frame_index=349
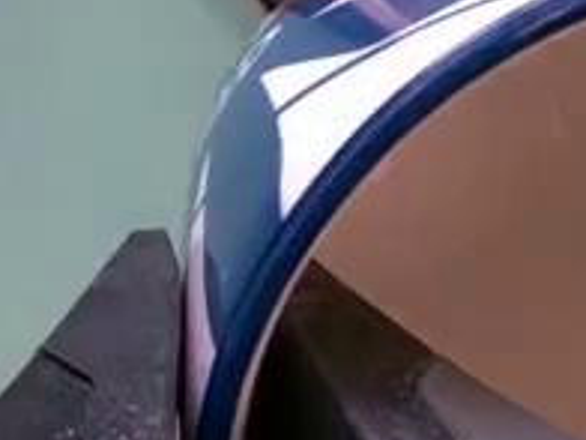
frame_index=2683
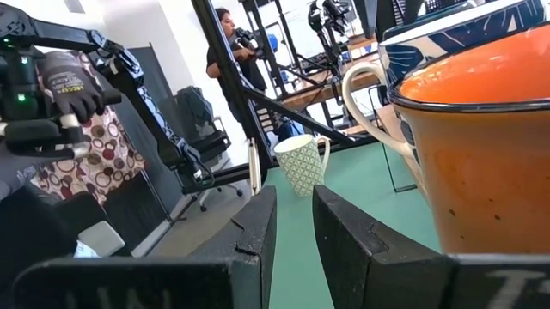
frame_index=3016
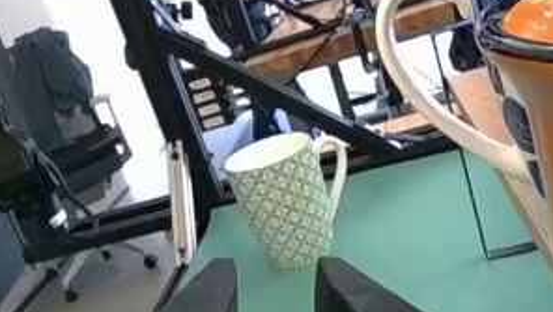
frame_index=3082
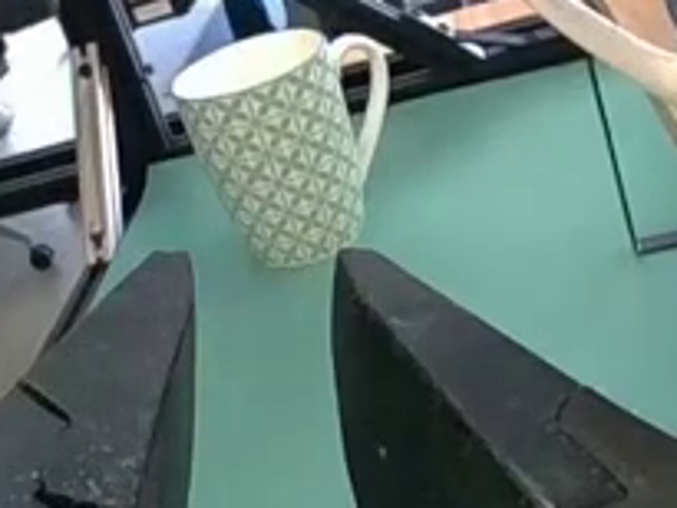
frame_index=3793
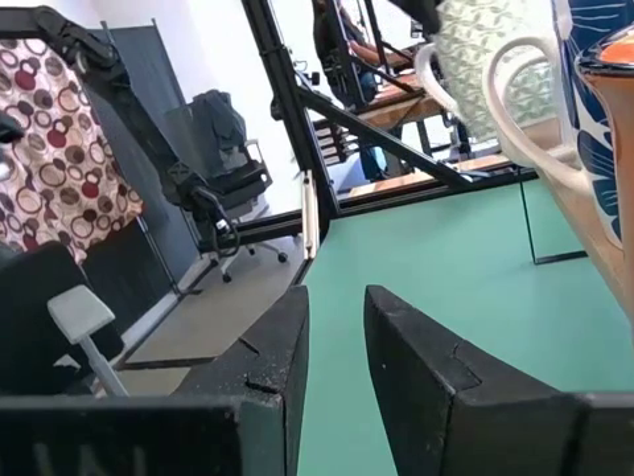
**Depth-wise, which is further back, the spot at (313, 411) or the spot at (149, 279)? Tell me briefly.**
I think the spot at (149, 279).

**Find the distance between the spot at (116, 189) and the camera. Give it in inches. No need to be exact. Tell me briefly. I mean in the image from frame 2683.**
The spot at (116, 189) sits about 76in away.

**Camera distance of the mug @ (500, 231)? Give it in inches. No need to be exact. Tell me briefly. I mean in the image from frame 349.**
Around 5in.

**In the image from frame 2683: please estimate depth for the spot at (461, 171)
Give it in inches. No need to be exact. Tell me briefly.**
Close to 3in.

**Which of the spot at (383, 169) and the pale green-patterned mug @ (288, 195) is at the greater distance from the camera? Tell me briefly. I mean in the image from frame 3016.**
the spot at (383, 169)

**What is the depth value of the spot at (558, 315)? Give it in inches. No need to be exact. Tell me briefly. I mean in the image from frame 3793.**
About 15in.

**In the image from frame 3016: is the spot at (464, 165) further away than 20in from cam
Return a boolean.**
true

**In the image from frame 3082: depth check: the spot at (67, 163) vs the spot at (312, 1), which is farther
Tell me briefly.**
The spot at (67, 163) is the more distant one.

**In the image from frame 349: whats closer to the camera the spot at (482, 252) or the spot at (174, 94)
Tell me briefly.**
The spot at (482, 252) is closest.

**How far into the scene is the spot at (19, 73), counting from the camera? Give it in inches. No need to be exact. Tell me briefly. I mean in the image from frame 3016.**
Close to 87in.

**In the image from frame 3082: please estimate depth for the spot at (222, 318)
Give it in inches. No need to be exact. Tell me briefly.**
21in from the camera.

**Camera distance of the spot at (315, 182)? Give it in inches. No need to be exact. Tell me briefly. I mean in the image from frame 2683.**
22in from the camera.

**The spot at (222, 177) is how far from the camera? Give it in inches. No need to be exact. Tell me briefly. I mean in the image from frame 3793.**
Around 91in.

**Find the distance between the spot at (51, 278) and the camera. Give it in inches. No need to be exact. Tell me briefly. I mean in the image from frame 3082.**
Close to 88in.

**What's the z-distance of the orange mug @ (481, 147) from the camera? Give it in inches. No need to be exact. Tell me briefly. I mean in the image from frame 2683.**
Approximately 3in.

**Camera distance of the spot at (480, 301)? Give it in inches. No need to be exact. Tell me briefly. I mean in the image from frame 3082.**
Close to 19in.

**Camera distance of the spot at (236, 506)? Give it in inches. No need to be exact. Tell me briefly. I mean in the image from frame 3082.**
Around 16in.

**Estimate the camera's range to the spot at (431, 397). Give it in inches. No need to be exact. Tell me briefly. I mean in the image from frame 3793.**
Close to 3in.

